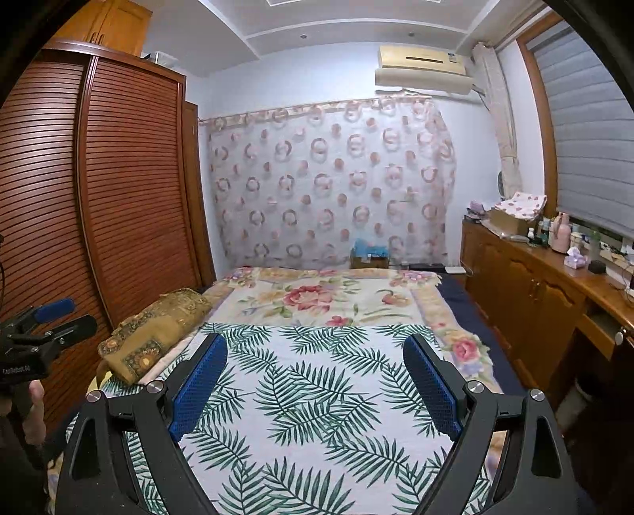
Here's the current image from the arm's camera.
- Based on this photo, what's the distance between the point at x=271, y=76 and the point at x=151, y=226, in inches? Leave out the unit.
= 70.5
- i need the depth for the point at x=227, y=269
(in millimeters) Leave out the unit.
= 2449
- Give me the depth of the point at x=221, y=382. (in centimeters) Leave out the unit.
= 39.8
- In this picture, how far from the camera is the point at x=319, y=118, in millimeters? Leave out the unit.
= 1829
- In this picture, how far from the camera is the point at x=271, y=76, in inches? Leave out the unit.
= 68.4
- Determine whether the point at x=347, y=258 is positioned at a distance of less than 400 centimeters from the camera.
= yes
